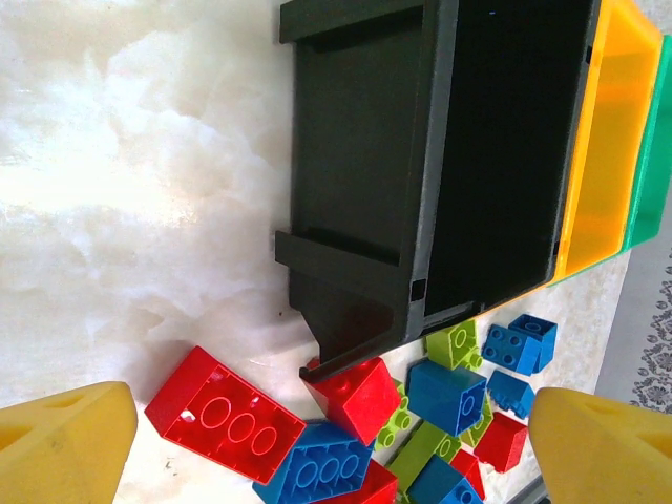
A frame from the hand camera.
**Pulling the black container at 437,107 to centre it in the picture: is the leading edge its right or left side?**
Left.

**Would tapping the black container at 437,107 from the left move it closer to the middle of the image?**
No.

